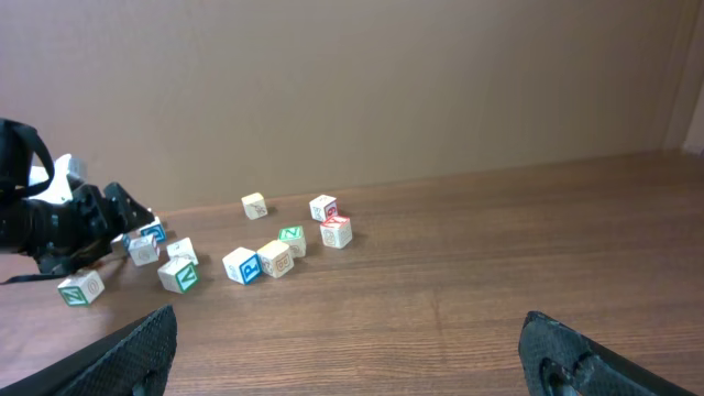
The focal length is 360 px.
sensor-to-pale wooden cube at column 336, row 227 distance (millimetres): 462
left/right shift for the green-faced cube at column 292, row 237 (millimetres): left 74
the green-faced cube at column 292, row 237 along-axis offset from the jaw tips (millimetres): 320
the pale wooden cube at column 336, row 227 left-right relation to gripper: left
